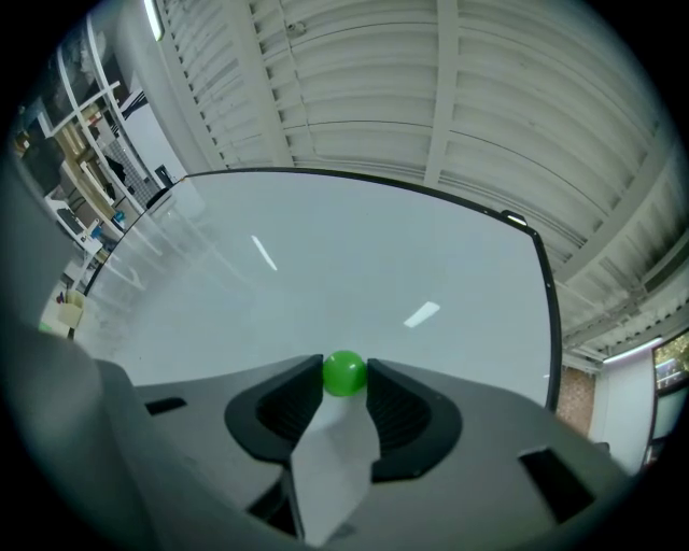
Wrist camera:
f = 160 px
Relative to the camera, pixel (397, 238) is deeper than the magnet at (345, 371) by 7.6 cm.
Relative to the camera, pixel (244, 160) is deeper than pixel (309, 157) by 36.8 cm.
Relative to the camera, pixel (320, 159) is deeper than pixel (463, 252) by 136.3 cm.
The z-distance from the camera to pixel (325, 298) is 14.4 cm.
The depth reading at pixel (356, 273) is 15.6 cm.
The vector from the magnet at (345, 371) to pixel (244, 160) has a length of 289.7 cm.
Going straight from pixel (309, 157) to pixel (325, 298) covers 193.4 cm.
